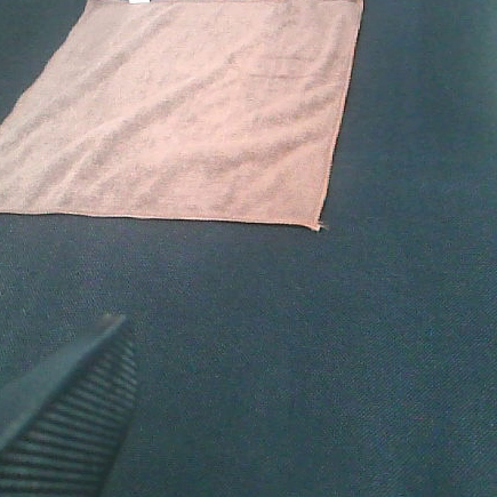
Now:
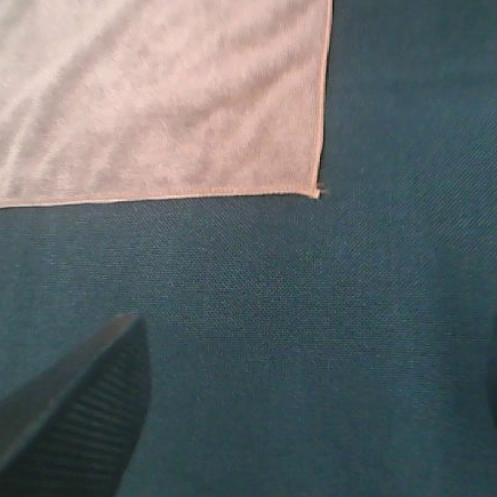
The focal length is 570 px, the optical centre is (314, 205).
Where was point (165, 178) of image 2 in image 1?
[195, 206]
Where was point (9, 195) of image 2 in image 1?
[60, 205]
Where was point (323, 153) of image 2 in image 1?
[326, 201]
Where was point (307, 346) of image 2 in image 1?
[296, 338]
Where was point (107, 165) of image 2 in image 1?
[149, 191]
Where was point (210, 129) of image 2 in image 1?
[238, 175]
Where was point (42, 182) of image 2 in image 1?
[91, 198]
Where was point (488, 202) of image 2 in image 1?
[451, 247]
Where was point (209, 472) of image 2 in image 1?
[196, 431]
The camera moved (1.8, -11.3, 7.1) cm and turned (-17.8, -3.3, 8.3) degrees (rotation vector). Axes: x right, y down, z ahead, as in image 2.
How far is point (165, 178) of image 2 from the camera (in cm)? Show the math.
In image 1: (195, 206)
Lens distortion: small
Without the rotation = (195, 206) rotated by (17.8, 3.3, -8.3) degrees = (213, 41)
Parallax in y = 41 - 178 = -137 px
Pixels from centre = 41 - 205 = -164 px
Depth = (focal length * move down - pixels from centre * move ahead) / parallax = (570 * (-11.3) - (-164) * 7.1) / (-137) = (-6441 - (-1164.4)) / (-137) = -5276.6 / (-137) = 38.5 cm
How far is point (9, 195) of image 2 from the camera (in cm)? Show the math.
In image 1: (60, 205)
Lens distortion: small
Without the rotation = (60, 205) rotated by (17.8, 3.3, -8.3) degrees = (79, 61)
Parallax in y = 61 - 195 = -134 px
Pixels from centre = 61 - 205 = -144 px
Depth = (focal length * move down - pixels from centre * move ahead) / parallax = (570 * (-11.3) - (-144) * 7.1) / (-134) = (-6441 - (-1022.4)) / (-134) = -5418.6 / (-134) = 40.4 cm
